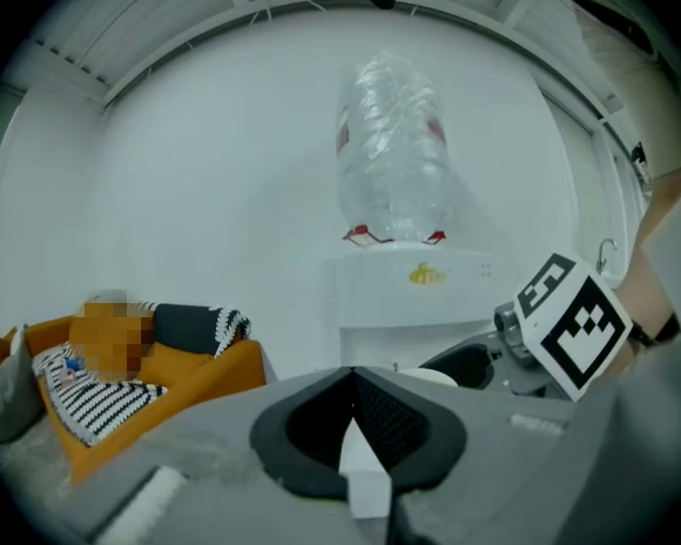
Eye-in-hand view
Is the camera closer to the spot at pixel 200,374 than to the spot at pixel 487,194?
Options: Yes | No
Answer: Yes
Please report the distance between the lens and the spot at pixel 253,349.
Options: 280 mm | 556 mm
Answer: 556 mm
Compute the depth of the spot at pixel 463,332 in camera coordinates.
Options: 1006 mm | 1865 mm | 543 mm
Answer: 543 mm
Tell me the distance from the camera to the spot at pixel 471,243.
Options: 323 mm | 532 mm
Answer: 532 mm
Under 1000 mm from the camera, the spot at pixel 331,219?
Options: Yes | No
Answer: Yes
